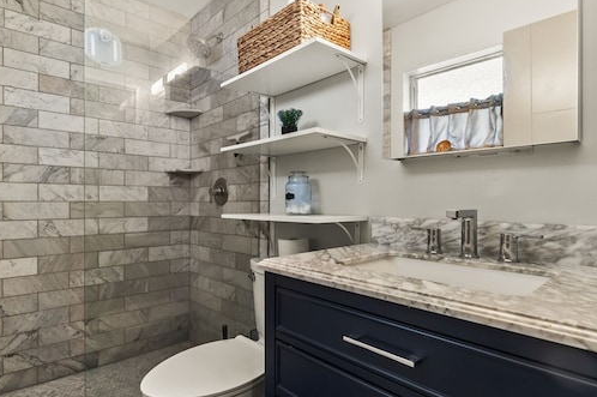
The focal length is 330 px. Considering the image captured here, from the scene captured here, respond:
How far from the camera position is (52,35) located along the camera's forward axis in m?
2.19

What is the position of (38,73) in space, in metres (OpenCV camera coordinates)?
(-1.75, -0.84, 2.13)

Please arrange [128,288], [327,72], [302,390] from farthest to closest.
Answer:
[128,288] → [327,72] → [302,390]

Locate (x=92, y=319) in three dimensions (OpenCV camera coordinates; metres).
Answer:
(-1.22, 0.71, 1.88)

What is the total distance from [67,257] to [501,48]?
264 centimetres

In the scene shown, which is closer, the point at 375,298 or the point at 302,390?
the point at 375,298

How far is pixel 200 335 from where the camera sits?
2.19 meters

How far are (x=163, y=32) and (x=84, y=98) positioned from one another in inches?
26.3

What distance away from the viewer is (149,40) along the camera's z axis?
2.07 m

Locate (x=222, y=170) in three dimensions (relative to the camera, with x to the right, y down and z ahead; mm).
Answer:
(-524, -187, 2237)

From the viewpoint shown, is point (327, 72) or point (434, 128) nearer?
point (434, 128)

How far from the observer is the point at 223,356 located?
1464 mm

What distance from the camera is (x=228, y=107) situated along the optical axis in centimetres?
220

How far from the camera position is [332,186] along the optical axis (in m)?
1.69

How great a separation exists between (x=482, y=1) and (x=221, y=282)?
1.95 meters

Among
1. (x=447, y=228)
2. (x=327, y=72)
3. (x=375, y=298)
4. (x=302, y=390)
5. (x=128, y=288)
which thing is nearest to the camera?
(x=375, y=298)

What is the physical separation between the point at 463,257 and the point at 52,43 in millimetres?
2767

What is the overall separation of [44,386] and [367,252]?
2241 millimetres

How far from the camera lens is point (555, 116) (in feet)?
3.45

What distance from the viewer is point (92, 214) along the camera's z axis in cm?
190

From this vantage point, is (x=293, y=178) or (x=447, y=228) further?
(x=293, y=178)

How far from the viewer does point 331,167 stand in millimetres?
1698

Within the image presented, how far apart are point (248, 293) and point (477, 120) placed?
148cm
